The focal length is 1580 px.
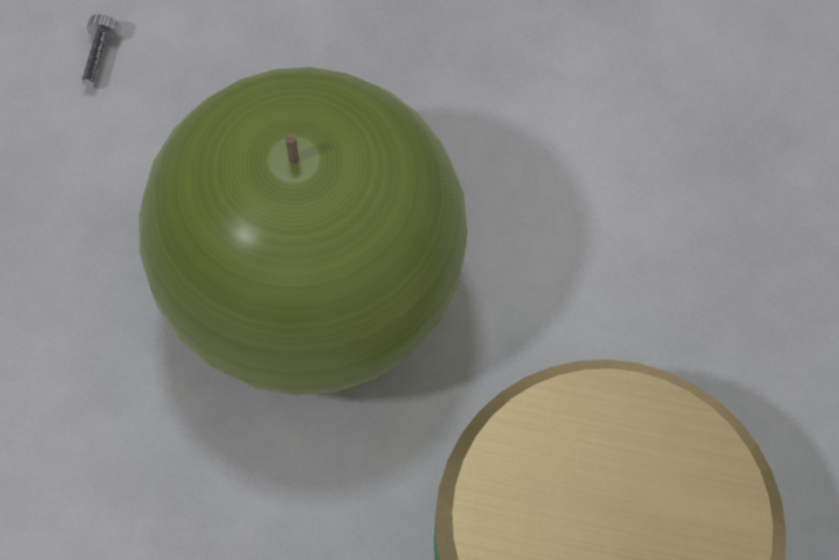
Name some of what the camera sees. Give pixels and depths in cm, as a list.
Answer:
- bolt [101,35]: 46.8 cm

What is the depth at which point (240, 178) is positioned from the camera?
0.371 meters

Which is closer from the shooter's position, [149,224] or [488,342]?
[149,224]

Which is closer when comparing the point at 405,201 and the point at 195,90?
the point at 405,201

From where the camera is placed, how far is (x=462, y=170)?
457 mm

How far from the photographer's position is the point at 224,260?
1.212ft

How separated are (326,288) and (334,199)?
0.069 ft

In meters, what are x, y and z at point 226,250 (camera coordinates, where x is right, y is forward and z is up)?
(-0.045, 0.369, 0.007)

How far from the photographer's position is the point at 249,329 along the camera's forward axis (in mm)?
374

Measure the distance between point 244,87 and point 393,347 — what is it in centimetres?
7.4

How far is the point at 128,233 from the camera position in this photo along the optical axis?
44.9 cm

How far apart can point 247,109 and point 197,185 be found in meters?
0.022

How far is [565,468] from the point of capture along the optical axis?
0.385 meters

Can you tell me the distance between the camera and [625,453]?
15.21 inches

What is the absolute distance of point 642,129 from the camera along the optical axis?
463 millimetres

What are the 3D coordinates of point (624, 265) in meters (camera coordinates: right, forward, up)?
(0.058, 0.445, 0.004)

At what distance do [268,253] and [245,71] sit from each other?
11.9 cm

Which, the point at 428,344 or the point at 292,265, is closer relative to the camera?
the point at 292,265
